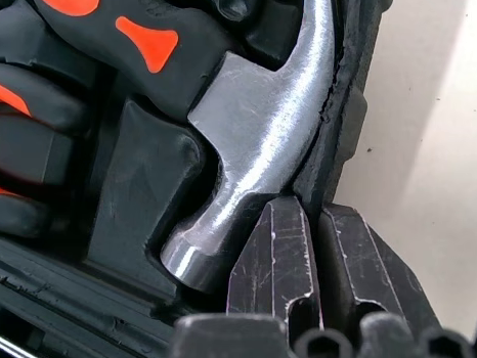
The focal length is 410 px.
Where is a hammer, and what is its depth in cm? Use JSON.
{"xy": [263, 108], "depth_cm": 9.3}
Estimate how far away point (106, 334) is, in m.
0.099
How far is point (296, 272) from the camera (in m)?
0.063
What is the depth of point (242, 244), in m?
0.099
